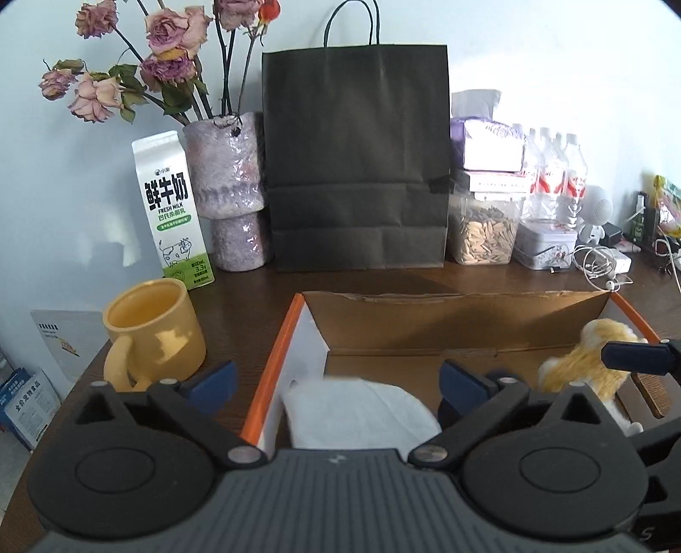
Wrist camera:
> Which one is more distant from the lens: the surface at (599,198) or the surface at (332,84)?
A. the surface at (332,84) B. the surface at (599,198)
B
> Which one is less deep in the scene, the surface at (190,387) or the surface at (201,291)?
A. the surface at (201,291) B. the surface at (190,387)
B
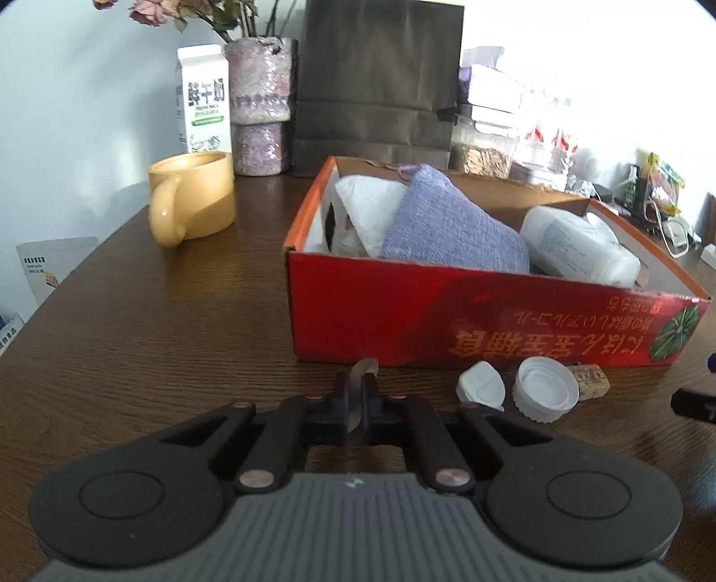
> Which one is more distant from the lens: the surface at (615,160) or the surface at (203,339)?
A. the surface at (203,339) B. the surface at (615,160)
B
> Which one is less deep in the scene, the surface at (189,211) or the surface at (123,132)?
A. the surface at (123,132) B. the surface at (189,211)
B
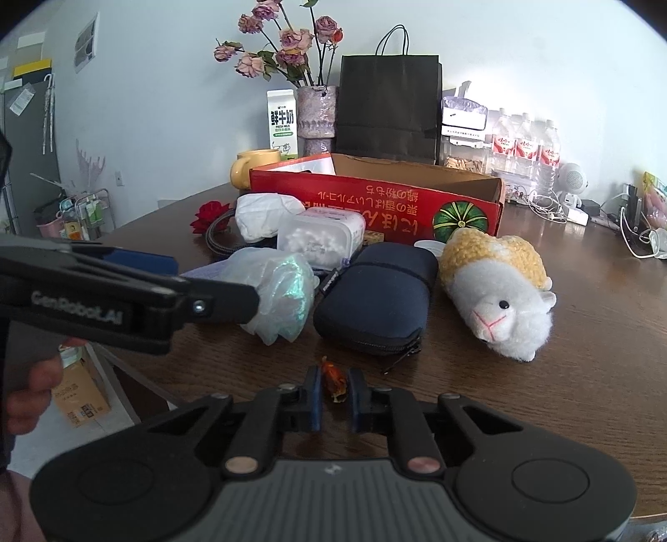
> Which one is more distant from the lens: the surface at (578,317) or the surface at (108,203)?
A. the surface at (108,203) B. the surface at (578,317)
A
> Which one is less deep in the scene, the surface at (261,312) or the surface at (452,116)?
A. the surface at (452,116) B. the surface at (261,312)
B
